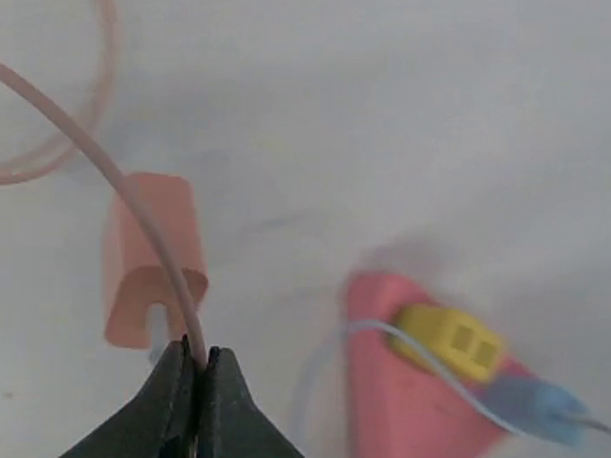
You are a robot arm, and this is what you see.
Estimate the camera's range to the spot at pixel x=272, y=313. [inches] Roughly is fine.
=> 15 inches
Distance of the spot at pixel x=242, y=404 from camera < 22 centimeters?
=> yes
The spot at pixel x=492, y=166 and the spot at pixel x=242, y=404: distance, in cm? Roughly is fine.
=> 37 centimeters
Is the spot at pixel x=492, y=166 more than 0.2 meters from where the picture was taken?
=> yes
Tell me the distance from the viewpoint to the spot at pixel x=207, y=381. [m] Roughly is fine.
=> 0.12 meters
